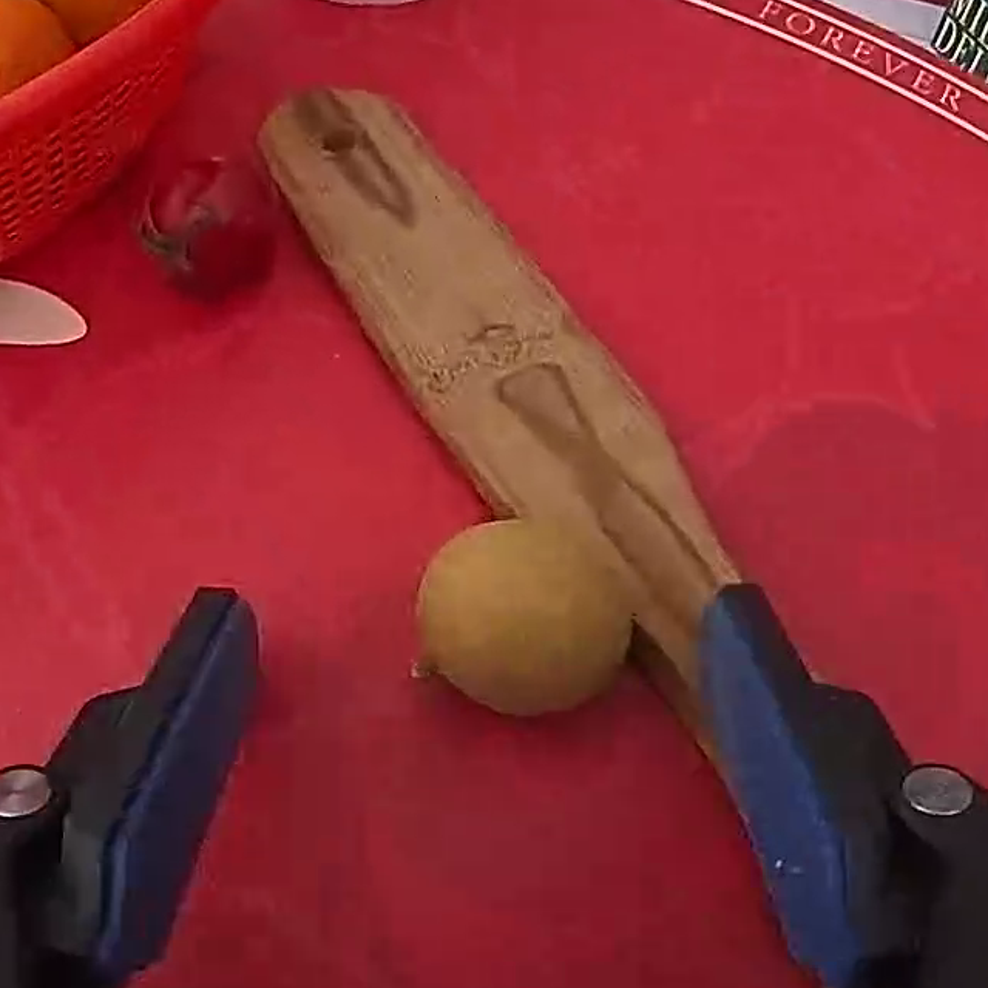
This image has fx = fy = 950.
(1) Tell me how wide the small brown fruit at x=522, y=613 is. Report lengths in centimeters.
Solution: 2.7
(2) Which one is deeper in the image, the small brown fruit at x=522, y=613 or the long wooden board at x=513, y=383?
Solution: long wooden board
